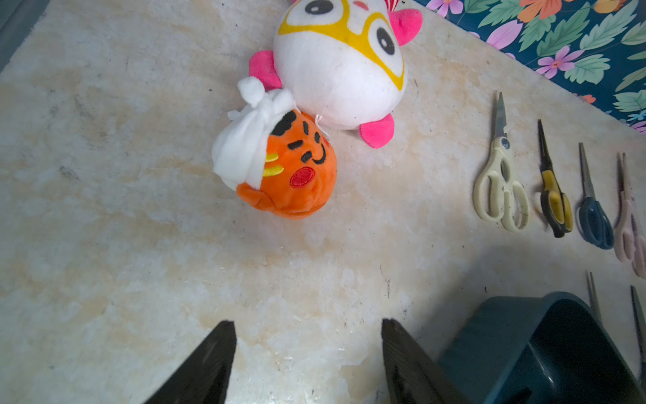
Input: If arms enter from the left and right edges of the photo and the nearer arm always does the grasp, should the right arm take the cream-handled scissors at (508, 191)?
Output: yes
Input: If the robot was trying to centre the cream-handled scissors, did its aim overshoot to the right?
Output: no
